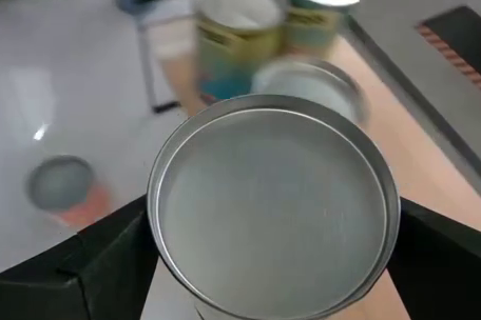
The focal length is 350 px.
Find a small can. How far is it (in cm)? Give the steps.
Position in the image: (241, 1)
Endpoints: (198, 36), (282, 33)
Apparent size = sqrt((282 - 198)**2 + (36 - 33)**2) = 84 px
Physical size ~ 6.2 cm
Depth = focal length * physical size / apparent size = 350 * 6.2 / 84 = 25.8 cm
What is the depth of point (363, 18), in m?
1.932
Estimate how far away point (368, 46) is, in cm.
182.3
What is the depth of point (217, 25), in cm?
23.6
